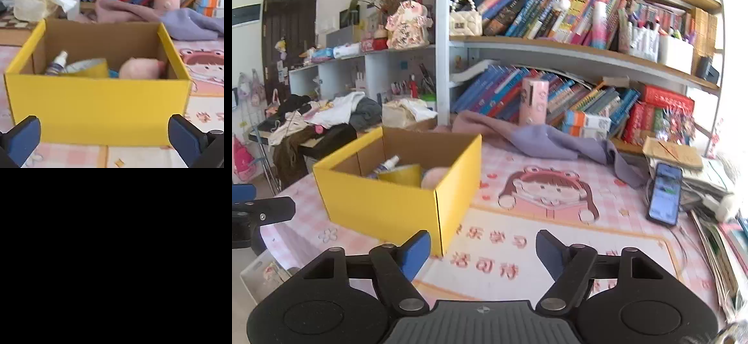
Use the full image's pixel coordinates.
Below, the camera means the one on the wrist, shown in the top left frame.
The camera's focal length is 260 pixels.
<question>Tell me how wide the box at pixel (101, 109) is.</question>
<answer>Around 23.4 centimetres.</answer>
